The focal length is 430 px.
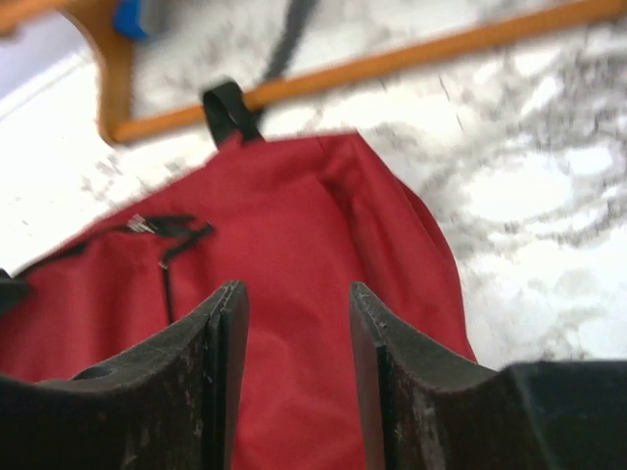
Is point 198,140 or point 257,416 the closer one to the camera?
point 257,416

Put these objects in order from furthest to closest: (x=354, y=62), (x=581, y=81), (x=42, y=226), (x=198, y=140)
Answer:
(x=42, y=226), (x=198, y=140), (x=354, y=62), (x=581, y=81)

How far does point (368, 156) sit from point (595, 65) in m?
0.192

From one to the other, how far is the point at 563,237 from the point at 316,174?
190mm

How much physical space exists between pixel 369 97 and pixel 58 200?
1.274 feet

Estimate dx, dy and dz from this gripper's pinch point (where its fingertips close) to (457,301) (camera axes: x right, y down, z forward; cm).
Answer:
(9.1, 1.9, 10.2)

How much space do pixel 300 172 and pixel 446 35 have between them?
0.548ft

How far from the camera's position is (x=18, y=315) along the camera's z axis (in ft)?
1.157

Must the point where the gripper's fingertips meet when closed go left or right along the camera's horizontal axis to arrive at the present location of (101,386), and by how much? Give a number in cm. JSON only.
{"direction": "left", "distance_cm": 2.3}

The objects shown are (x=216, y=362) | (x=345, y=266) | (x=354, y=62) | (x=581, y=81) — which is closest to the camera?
(x=216, y=362)

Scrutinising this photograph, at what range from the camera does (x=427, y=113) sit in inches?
14.40

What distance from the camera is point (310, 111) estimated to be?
0.408 meters

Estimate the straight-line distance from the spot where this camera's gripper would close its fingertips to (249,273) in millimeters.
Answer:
177

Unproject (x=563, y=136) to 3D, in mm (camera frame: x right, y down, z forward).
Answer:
(192, -75, 324)

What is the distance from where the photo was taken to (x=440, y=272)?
257 millimetres

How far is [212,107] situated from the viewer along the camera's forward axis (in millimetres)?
397

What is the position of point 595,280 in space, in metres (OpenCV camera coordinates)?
(0.199, 0.032, 0.298)

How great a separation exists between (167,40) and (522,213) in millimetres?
427

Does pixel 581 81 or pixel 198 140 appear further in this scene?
pixel 198 140

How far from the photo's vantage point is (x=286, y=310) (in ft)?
0.987

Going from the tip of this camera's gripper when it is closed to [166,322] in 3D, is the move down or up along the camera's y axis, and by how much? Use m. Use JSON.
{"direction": "down", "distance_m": 0.047}

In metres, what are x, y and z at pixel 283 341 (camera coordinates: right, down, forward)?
(-0.021, 0.074, 0.295)

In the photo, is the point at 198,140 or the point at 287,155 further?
the point at 198,140

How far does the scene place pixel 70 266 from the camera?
1.170 ft

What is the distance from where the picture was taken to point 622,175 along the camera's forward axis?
305 millimetres

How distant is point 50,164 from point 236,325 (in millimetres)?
524

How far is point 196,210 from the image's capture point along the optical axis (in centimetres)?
36.6
